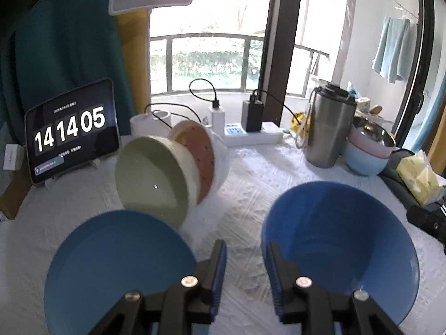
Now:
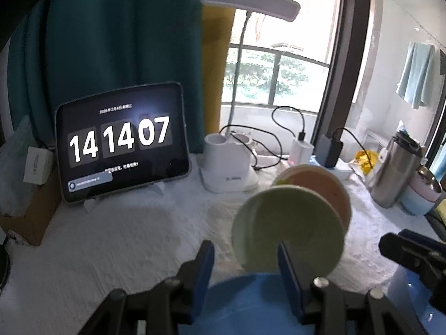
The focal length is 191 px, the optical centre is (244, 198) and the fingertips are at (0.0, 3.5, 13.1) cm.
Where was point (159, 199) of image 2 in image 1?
[94, 172]
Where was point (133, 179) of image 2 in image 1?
[79, 160]
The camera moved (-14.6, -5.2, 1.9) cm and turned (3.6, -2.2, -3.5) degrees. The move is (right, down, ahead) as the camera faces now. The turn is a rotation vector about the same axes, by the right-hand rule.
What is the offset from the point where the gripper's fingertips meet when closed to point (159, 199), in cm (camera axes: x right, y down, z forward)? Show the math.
Match in image 1: (94, 172)
Lens distortion: too large to triangulate
Depth by eye ≈ 28.9 cm
Right of the camera ≈ -13.7 cm
Down from the camera ≈ 0.1 cm
Offset = (right, down, depth) − fingertips = (-13.7, 0.1, 28.9) − (0.0, 3.5, 13.1) = (-13.7, -3.4, 15.8) cm
Between the fingers? no
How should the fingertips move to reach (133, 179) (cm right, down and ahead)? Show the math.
Match in image 1: (79, 160)
Lens distortion: too large to triangulate
Depth by eye ≈ 28.1 cm
Right of the camera ≈ -18.7 cm
Down from the camera ≈ -3.2 cm
Offset = (right, down, depth) − fingertips = (-18.7, -3.2, 28.1) − (0.0, 3.5, 13.1) = (-18.7, -6.7, 15.0) cm
Between the fingers? no
